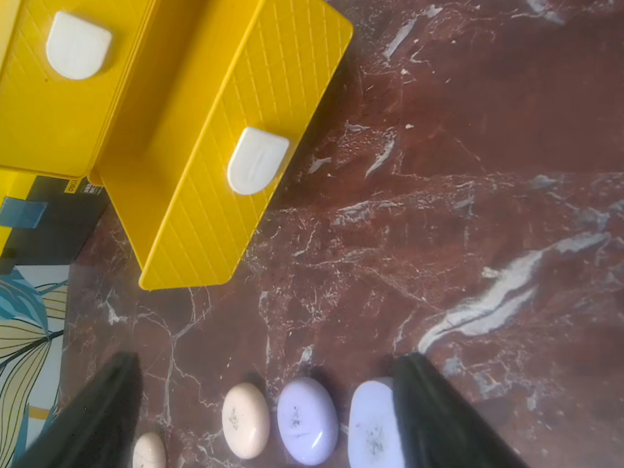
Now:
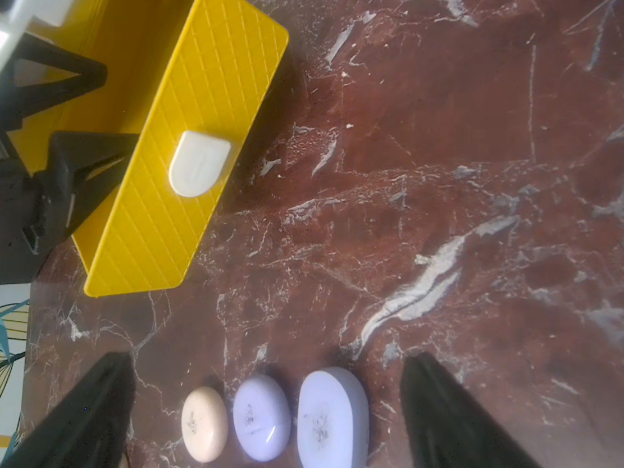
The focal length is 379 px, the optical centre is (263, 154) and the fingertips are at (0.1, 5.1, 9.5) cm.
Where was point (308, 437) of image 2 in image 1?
[361, 447]
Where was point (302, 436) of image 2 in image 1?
[353, 445]
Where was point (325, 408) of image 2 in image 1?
[380, 420]
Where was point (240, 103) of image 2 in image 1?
[299, 100]
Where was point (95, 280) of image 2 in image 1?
[149, 274]
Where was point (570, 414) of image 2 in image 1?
out of view
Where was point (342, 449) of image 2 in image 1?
[398, 464]
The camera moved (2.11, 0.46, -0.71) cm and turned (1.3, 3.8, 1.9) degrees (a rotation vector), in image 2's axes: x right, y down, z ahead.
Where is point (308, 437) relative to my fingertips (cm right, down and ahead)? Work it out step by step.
Match in image 1: (361, 447)
Lens distortion: small
With the camera's turn undone = (361, 447) rotated by (-1.3, -3.8, -1.9) degrees = (346, 453)
Parallax in x = 346 − 308 = 38 px
Pixels from centre = 346 − 263 = 83 px
Depth = (focal length × move right − pixels from centre × move ahead) / parallax = (379 × 2.11 − 83 × (-0.71)) / 38 = (799.69 − (-58.93)) / 38 = 858.62 / 38 = 22.6 cm
Right of the camera ≈ 2.7 cm
Down from the camera ≈ 15.7 cm
From the fingertips = (right, down, depth) − fingertips = (2.7, 15.7, 22.6) − (0.1, 5.1, 9.5) = (2.6, 10.6, 13.1) cm
Is that point where the fingertips would close? no
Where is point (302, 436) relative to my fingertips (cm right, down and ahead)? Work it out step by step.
Match in image 1: (353, 445)
Lens distortion: small
With the camera's turn undone = (353, 445) rotated by (-1.3, -3.8, -1.9) degrees = (338, 452)
Parallax in x = 338 − 302 = 36 px
Pixels from centre = 338 − 263 = 75 px
Depth = (focal length × move right − pixels from centre × move ahead) / parallax = (379 × 2.11 − 75 × (-0.71)) / 36 = (799.69 − (-53.25)) / 36 = 852.94 / 36 = 23.7 cm
Right of the camera ≈ 2.5 cm
Down from the camera ≈ 16.4 cm
From the fingertips = (right, down, depth) − fingertips = (2.5, 16.4, 23.7) − (0.1, 5.1, 9.5) = (2.4, 11.3, 14.2) cm
Is that point where the fingertips would close? no
